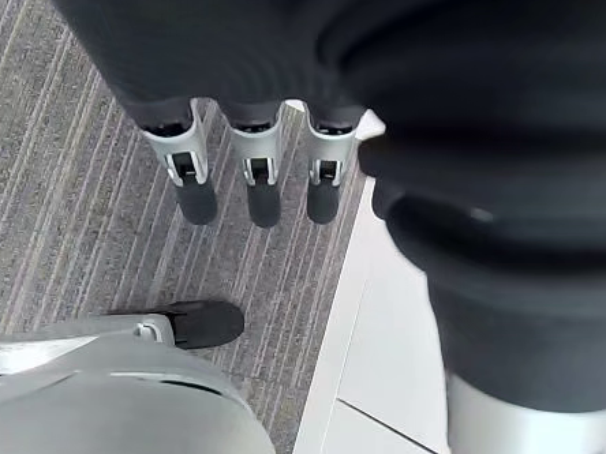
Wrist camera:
<question>Camera distance of point (392, 424)?
(A) 236 mm (B) 419 mm</question>
<answer>(B) 419 mm</answer>
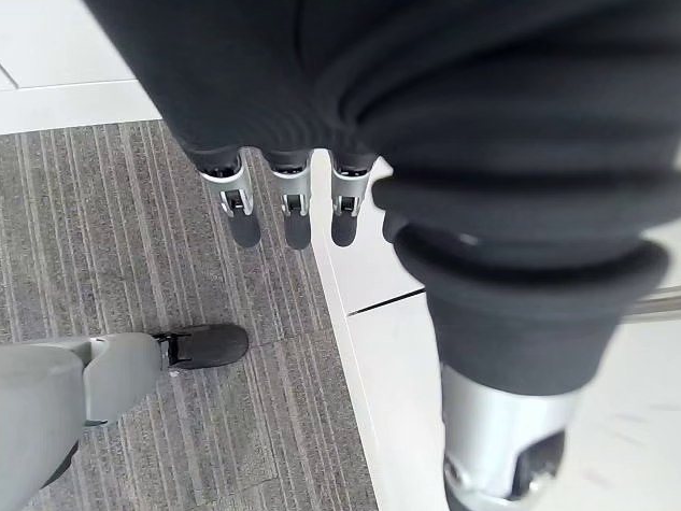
<question>Camera distance of point (14, 411)?
(A) 179 mm (B) 120 mm</question>
<answer>(A) 179 mm</answer>
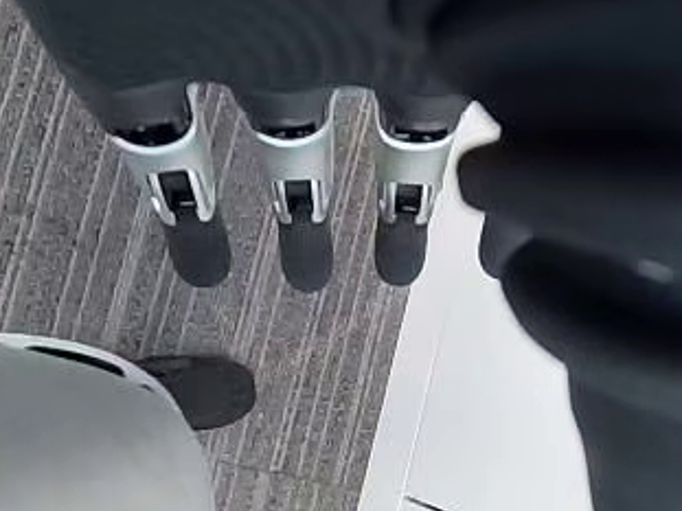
<question>Camera distance of point (637, 444)?
(A) 33 mm (B) 59 mm (C) 18 mm (D) 108 mm</question>
<answer>(B) 59 mm</answer>
